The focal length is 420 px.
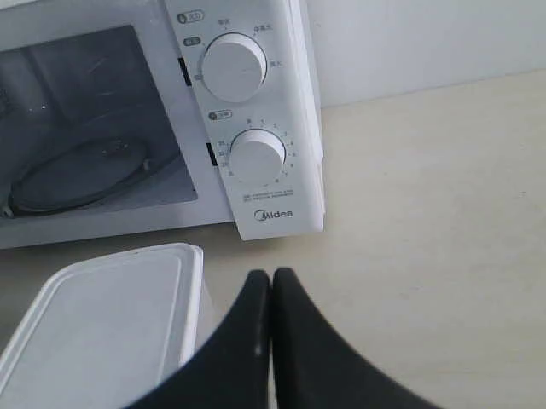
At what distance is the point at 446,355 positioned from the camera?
28.0 cm

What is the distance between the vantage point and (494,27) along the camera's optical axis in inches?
23.09

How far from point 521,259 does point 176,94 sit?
1.011 ft

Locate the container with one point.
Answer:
(107, 320)

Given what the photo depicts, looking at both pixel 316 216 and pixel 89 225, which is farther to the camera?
pixel 89 225

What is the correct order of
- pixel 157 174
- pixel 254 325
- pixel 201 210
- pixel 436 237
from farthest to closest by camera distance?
pixel 157 174
pixel 201 210
pixel 436 237
pixel 254 325

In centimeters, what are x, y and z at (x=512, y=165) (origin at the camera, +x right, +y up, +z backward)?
(24.8, 2.2, -43.8)

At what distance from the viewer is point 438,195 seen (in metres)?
0.42

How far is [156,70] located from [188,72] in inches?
1.86

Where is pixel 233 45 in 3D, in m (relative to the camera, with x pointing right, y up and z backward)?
(-0.026, 0.097, -0.288)

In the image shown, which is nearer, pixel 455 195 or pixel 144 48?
pixel 144 48

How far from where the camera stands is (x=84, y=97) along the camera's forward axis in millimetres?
612

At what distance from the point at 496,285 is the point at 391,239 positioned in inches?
3.69

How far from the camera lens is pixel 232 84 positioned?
30.3 centimetres

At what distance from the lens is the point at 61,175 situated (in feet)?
1.71

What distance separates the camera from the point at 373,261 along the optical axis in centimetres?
36.6

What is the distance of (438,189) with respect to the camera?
0.43m

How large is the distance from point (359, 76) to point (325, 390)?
619mm
